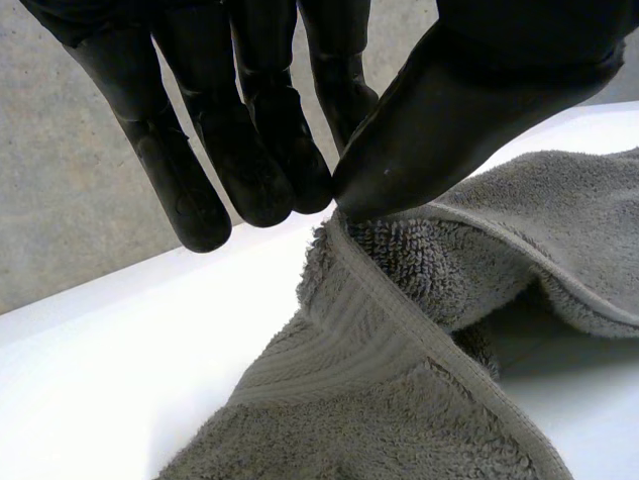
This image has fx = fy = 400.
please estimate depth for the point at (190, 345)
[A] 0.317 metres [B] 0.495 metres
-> [A]
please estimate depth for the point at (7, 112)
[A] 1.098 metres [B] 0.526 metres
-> [B]
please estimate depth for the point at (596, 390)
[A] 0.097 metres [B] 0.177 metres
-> [B]
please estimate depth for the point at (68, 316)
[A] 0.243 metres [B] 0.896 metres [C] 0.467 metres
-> [C]
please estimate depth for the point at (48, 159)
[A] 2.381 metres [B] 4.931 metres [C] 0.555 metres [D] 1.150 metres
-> [C]
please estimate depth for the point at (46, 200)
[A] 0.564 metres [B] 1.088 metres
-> [A]
